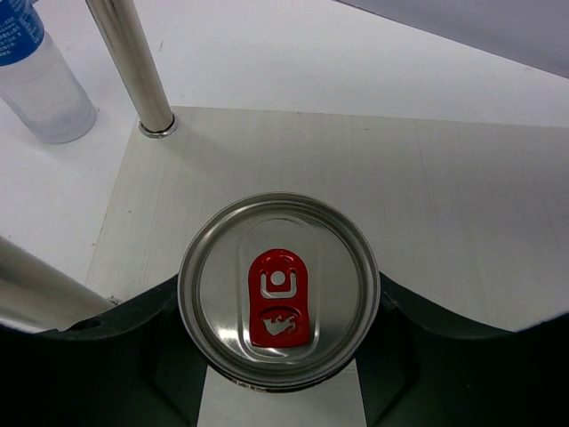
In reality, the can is 4.9 centimetres wide.
